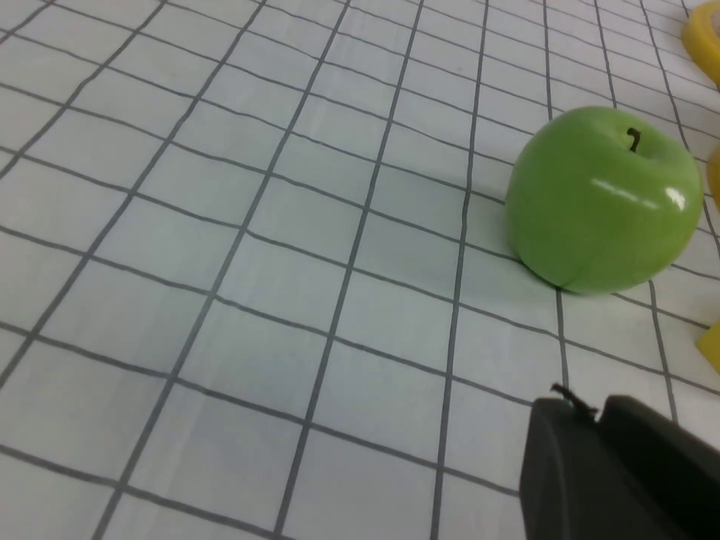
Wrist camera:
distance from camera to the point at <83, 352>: 23 cm
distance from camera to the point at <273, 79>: 37 cm
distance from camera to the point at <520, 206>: 31 cm
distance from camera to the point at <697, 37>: 57 cm
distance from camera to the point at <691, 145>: 47 cm
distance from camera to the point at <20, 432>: 20 cm
